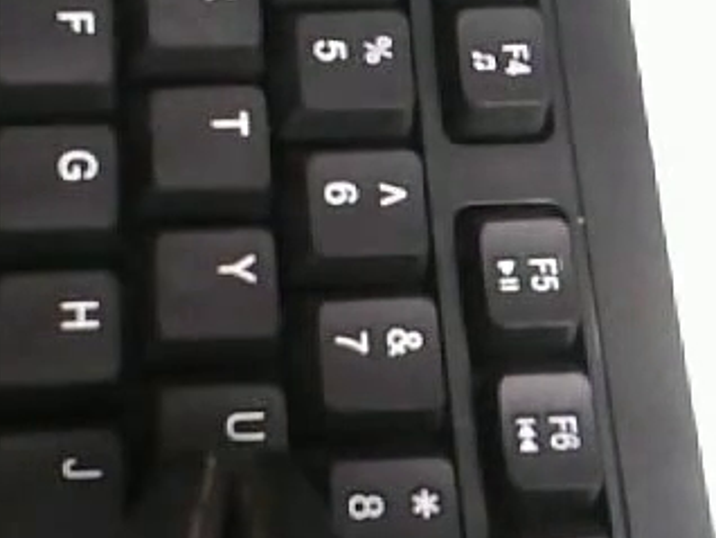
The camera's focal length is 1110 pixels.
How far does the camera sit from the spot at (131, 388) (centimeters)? 12.7
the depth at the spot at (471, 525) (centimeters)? 13.1
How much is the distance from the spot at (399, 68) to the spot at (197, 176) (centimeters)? 3.0
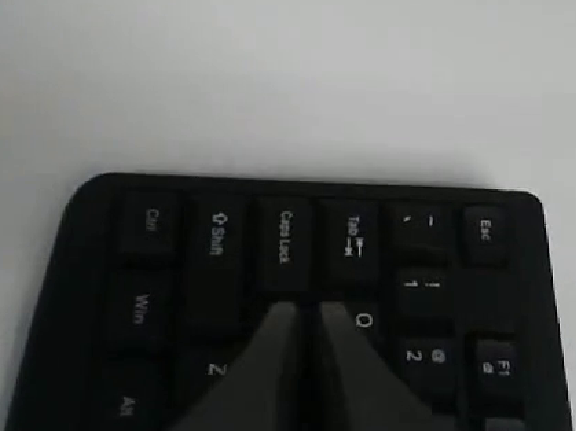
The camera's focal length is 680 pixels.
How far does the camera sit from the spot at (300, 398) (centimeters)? 9.9
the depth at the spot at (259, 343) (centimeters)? 10.1
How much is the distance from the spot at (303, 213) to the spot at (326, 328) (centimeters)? 8.9
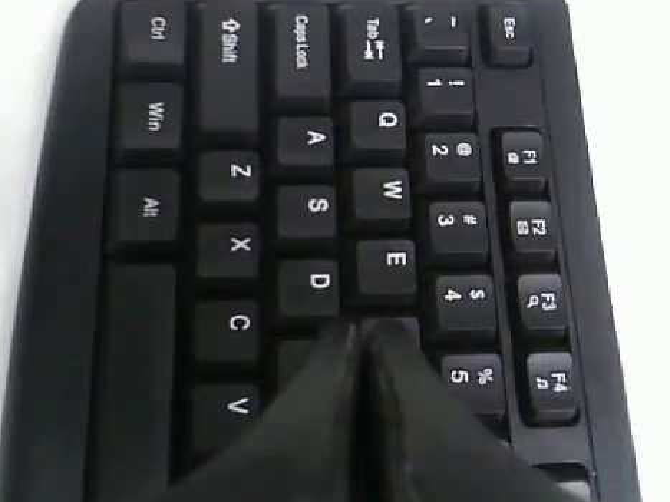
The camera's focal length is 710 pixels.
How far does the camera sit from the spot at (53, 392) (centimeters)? 16.4
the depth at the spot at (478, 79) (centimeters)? 18.9
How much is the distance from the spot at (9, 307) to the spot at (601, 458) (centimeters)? 14.8
